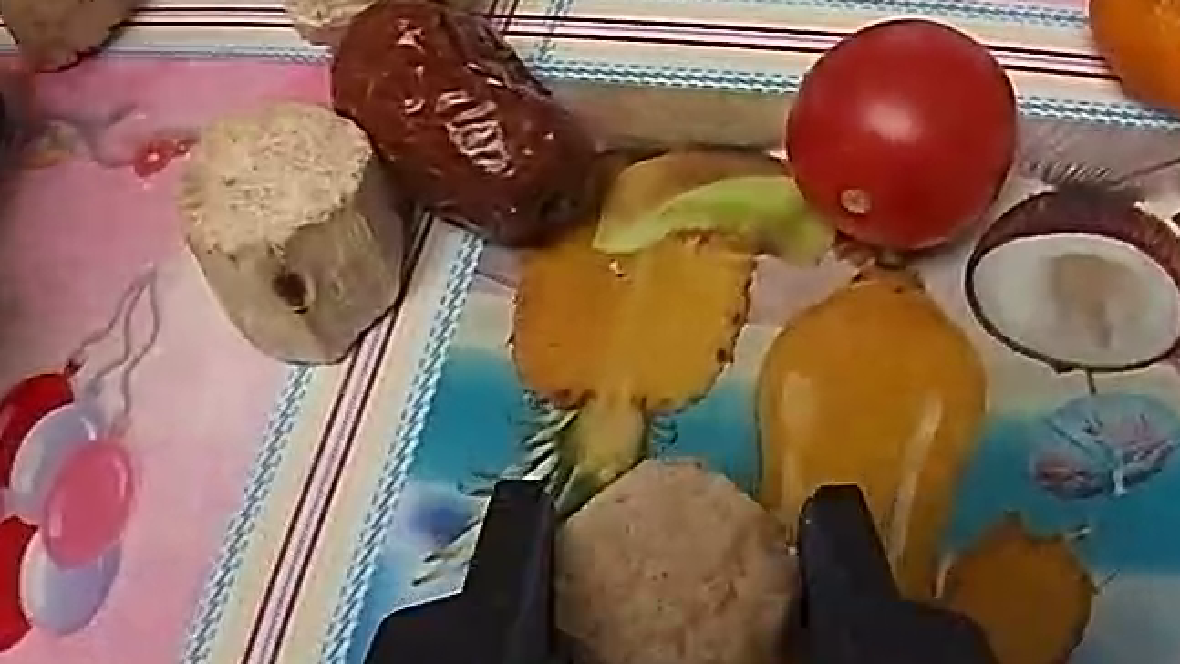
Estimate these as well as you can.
direction to move the red tomato at pixel (903, 134) to reach the beige round chunk, left or right: left
Considering only the image's vertical axis, the way the red tomato at pixel (903, 134) lies from the beige round chunk is up.
